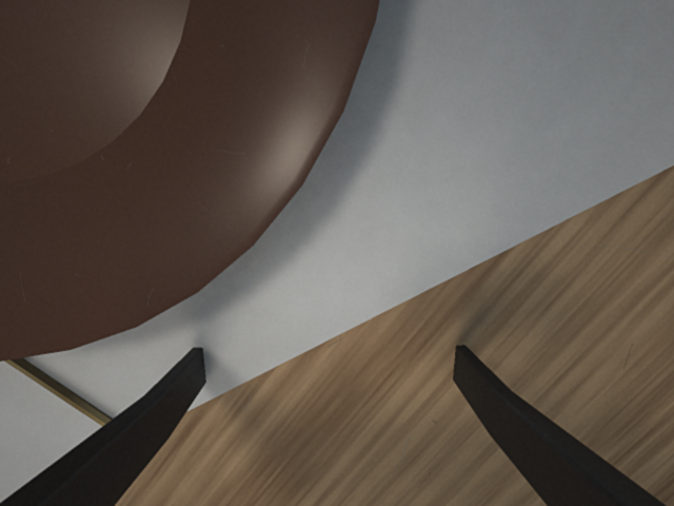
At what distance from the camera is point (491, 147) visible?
98mm

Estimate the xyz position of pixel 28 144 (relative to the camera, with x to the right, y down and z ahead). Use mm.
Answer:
(-96, -34, 91)

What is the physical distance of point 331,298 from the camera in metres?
0.108

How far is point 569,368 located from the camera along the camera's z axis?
0.387ft

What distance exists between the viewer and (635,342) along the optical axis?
0.116 meters

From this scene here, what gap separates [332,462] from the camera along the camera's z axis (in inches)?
4.92

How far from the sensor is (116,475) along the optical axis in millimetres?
69

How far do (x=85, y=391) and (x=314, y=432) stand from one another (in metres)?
0.091

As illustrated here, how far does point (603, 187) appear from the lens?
0.102m

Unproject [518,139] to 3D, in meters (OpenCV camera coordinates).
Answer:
(0.061, -0.038, 0.098)

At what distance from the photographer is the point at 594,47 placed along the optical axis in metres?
0.093

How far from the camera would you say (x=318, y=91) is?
7.6 centimetres

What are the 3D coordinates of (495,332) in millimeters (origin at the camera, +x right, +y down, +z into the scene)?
(62, 31, 114)
